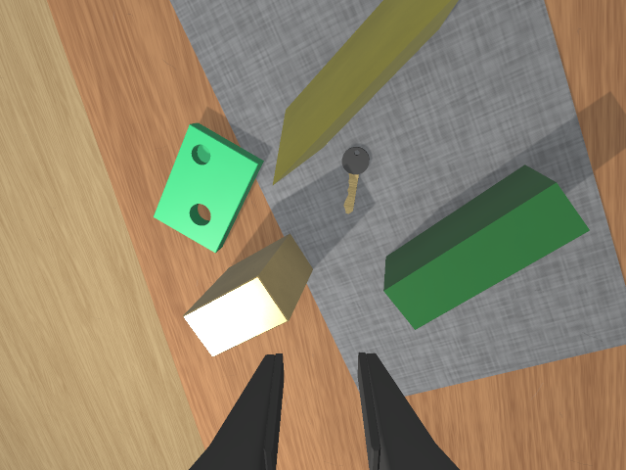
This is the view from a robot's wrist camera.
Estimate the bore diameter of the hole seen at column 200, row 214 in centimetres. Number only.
1.9

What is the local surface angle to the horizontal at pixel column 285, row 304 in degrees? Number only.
90

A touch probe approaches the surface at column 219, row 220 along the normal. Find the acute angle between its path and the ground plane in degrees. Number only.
90

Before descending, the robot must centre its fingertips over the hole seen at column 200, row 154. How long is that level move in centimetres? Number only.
13.3

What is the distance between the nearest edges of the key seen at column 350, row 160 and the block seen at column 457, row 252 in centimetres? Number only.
4.7

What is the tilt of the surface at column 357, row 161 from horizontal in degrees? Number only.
1

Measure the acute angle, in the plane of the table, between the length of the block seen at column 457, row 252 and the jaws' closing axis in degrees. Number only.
39

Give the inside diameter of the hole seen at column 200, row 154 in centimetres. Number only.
1.6

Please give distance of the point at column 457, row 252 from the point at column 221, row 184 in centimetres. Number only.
18.4

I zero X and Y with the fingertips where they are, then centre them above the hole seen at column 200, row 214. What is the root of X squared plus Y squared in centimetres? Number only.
13.8

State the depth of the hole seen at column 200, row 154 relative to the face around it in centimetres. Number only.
1.0

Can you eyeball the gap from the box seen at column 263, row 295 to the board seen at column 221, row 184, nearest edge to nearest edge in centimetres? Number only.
1.9

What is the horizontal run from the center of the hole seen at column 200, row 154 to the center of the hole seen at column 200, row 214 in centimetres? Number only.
4.9

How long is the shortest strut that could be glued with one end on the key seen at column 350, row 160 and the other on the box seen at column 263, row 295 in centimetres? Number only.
5.0

